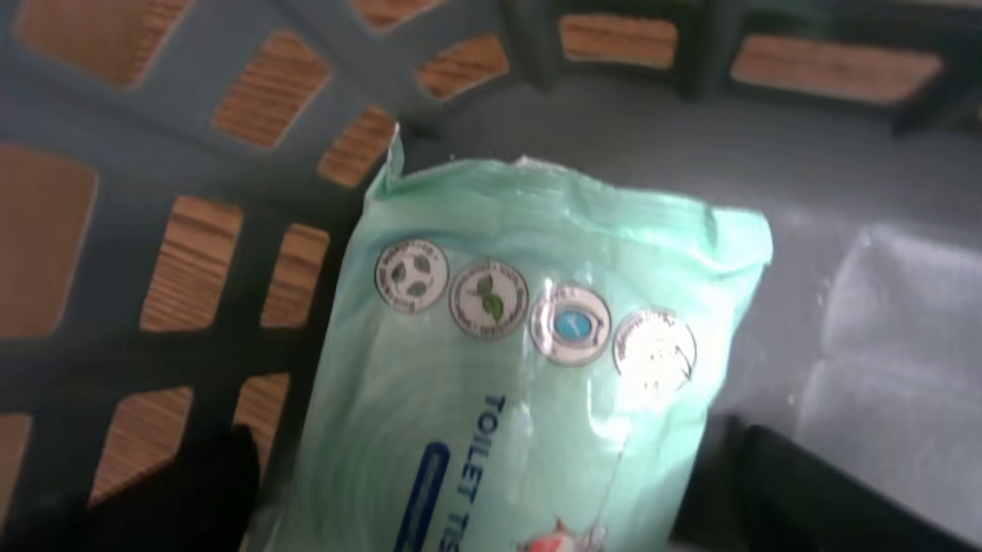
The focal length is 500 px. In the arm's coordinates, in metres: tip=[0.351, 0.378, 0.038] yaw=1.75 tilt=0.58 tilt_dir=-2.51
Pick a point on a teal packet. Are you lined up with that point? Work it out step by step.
Teal packet: at (547, 289)
Where the gripper would land: (488, 453)
Error right in the picture ≈ 0.011 m
Error up in the picture ≈ 0.032 m
Picture right, in the arm's axes = (cos(yaw), sin(yaw)) = (cos(1.75), sin(1.75)) = (-0.178, 0.984)
Picture up, in the arm's axes = (-sin(yaw), cos(yaw)) = (-0.984, -0.178)
Move = error right · picture right + error up · picture up = 0.011 · (-0.178, 0.984) + 0.032 · (-0.984, -0.178) = (-0.033, 0.005) m
Goal = tip + move = (0.351, 0.378) + (-0.033, 0.005) = (0.318, 0.383) m
Length of the move = √((-0.033)² + 0.005²) = 0.033 m
Lined up (within 0.02 m)? 0.033 ≥ 0.02, so no
